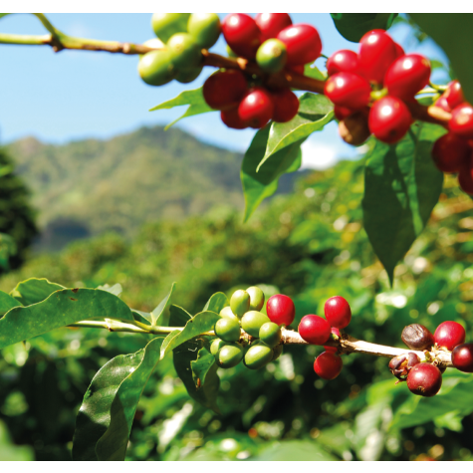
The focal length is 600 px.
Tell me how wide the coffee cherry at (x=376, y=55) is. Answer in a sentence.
The real-world width of the coffee cherry at (x=376, y=55) is close to 0.015 m.
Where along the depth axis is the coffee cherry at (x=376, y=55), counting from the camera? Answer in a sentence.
In this image, the depth of the coffee cherry at (x=376, y=55) is roughly 0.167 m.
